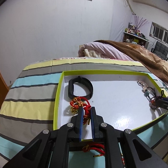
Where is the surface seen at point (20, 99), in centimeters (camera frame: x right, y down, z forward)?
(-16.0, 3.6, 15.1)

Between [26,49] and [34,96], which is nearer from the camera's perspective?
[34,96]

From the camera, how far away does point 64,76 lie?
0.189m

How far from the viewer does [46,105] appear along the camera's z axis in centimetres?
14.8

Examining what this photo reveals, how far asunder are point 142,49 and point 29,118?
1484 mm

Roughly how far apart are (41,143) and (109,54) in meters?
0.550

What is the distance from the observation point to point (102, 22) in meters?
1.174

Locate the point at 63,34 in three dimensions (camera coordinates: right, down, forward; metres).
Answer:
(-0.293, -0.723, 0.961)

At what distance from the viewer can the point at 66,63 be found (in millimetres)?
282

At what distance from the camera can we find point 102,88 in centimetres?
19.1

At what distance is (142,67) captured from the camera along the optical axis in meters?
0.309

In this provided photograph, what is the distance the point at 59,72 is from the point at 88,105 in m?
0.156

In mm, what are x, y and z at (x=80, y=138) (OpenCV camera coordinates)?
(-3, 48, 59)

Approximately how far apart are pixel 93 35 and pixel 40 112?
149.8 centimetres

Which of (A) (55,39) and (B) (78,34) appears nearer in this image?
(A) (55,39)

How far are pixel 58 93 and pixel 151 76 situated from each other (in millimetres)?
368

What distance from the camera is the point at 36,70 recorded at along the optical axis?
25.1 centimetres

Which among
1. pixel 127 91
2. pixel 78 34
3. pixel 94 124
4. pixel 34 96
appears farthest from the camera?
pixel 78 34

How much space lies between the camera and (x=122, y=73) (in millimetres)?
208

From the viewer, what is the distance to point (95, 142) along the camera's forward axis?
0.308ft

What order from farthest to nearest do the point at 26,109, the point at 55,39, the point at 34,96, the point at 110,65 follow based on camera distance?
the point at 55,39
the point at 110,65
the point at 34,96
the point at 26,109

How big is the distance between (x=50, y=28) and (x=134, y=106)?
1163 millimetres

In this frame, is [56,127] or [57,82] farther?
[57,82]
